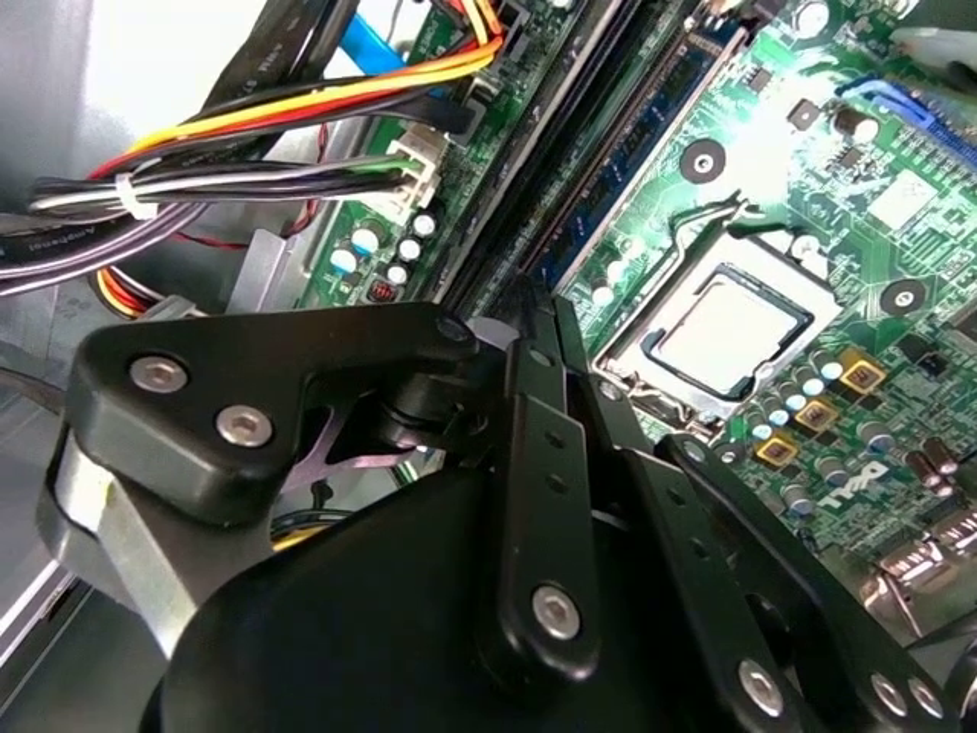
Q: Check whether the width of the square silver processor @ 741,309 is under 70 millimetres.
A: Yes
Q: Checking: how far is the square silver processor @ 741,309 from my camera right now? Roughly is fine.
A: The estimated depth of the square silver processor @ 741,309 from the camera is 7 inches.
